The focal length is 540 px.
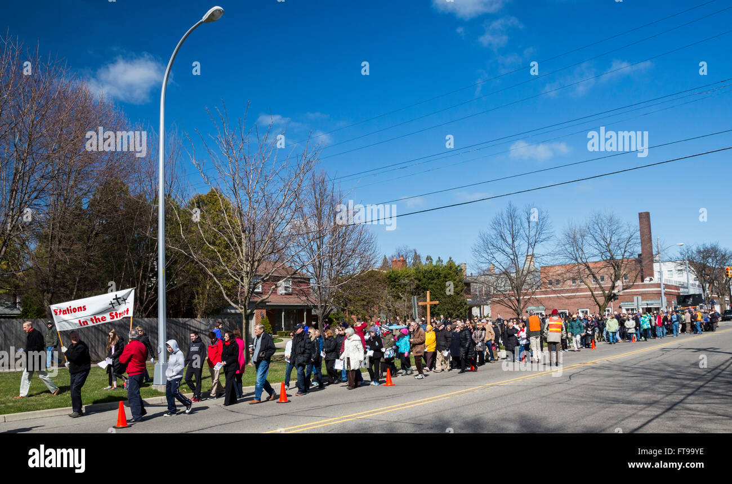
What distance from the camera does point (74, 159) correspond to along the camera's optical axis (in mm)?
23375

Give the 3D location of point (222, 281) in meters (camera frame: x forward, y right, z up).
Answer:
(34.06, -9.09, -2.50)

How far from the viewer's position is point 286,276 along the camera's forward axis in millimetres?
24312

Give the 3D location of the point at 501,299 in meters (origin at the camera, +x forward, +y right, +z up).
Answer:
(49.84, 12.57, -5.33)

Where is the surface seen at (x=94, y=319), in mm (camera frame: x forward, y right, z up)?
(14859, -7518, -2150)

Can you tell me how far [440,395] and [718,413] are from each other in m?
5.67

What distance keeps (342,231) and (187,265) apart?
30.9 feet

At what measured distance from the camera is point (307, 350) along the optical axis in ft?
46.9

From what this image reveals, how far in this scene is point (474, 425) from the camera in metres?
8.88

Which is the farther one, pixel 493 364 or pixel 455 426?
pixel 493 364

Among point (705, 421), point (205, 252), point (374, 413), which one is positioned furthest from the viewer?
point (205, 252)

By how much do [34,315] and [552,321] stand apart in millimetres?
28442

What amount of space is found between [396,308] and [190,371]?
2871 cm

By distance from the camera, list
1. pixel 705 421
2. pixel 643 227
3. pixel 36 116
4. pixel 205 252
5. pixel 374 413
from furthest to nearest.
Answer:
pixel 643 227 → pixel 205 252 → pixel 36 116 → pixel 374 413 → pixel 705 421

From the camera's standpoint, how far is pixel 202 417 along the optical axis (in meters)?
11.0

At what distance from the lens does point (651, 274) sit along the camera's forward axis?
72125 mm

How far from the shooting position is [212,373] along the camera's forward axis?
14.4 meters

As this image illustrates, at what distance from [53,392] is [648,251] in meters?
74.6

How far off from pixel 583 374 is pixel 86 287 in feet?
78.0

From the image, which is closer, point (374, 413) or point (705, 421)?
point (705, 421)

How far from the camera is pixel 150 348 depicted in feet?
56.1

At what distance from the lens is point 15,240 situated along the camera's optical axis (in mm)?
22375

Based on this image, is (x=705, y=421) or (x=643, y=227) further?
(x=643, y=227)
